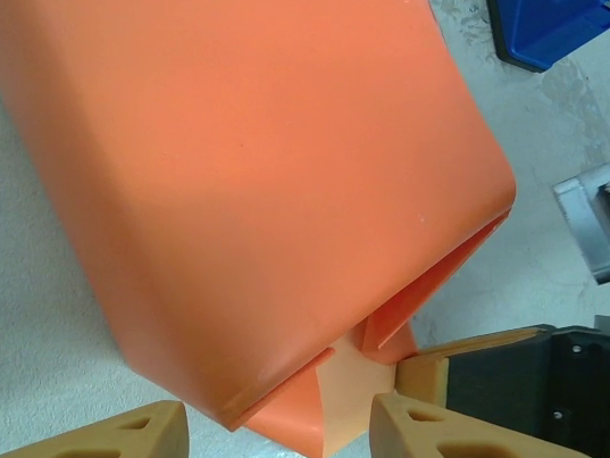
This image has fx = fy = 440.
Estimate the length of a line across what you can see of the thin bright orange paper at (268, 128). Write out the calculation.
Actual span ~ 15.0 cm
Edge pixels: (65, 225), (443, 45)
Span in the image = sqrt((443 - 65)**2 + (225 - 45)**2) = 419 px
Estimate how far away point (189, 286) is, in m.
0.10
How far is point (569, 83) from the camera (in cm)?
39.8
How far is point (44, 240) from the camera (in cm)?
15.4
